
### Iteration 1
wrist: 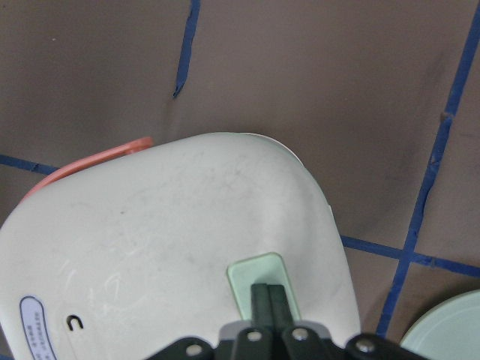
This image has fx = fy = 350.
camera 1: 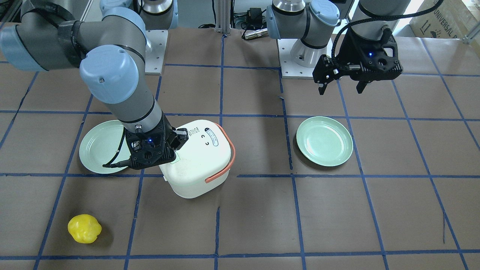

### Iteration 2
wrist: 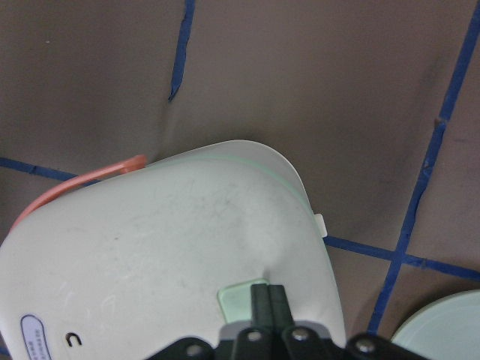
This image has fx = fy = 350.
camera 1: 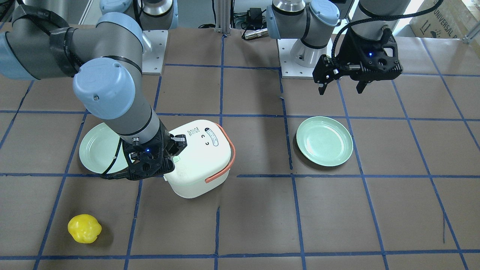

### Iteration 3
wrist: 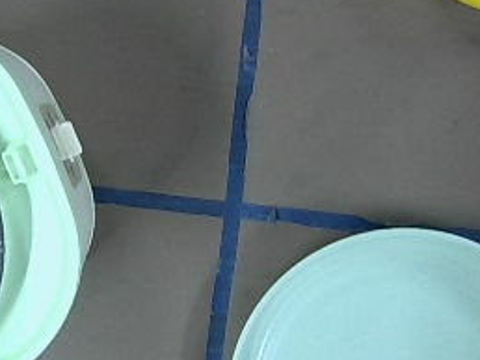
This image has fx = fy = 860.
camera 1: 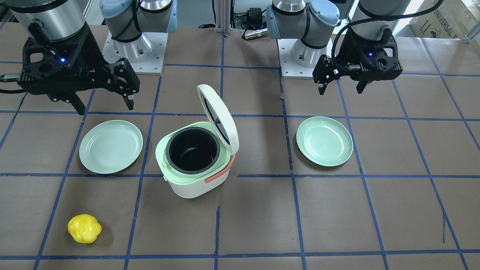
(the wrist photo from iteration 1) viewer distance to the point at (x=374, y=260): 336 mm
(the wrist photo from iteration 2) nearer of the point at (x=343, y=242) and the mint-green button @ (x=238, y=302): the mint-green button @ (x=238, y=302)
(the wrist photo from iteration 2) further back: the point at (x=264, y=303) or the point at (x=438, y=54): the point at (x=438, y=54)
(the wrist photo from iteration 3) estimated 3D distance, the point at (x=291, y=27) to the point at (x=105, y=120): 125 mm
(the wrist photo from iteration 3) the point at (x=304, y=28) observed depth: 515 mm
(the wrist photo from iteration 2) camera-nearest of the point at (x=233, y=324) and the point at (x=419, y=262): the point at (x=233, y=324)
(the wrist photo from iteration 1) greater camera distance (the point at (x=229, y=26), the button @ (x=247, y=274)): the point at (x=229, y=26)
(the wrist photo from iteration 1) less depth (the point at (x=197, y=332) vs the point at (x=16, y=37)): the point at (x=197, y=332)
